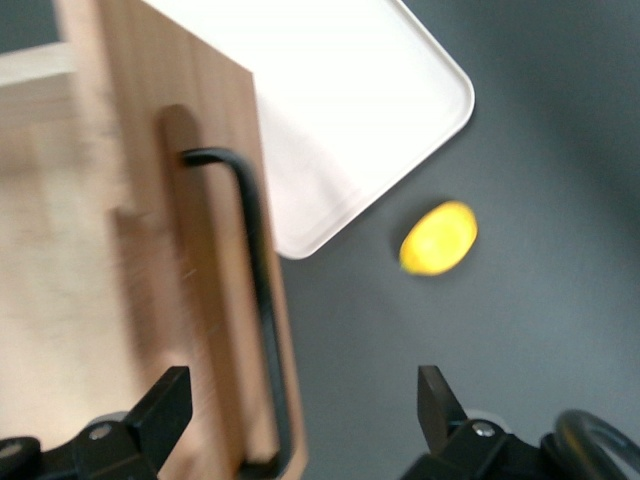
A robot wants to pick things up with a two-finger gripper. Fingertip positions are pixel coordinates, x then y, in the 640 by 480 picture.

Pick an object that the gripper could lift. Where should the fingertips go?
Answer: [[409, 215], [466, 260]]

